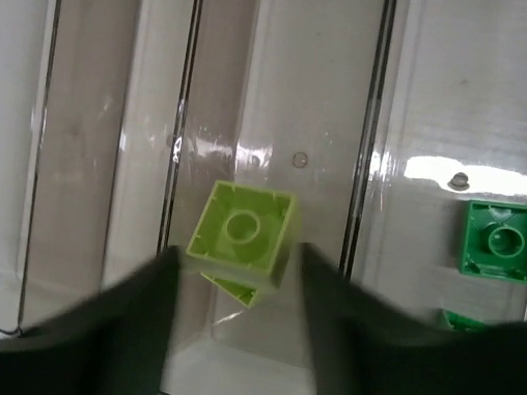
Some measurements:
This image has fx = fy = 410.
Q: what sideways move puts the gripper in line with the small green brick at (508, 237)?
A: Roughly 11.1 centimeters right for the small green brick at (508, 237).
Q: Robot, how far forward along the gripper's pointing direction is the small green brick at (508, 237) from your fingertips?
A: 1.5 centimeters in the pointing direction.
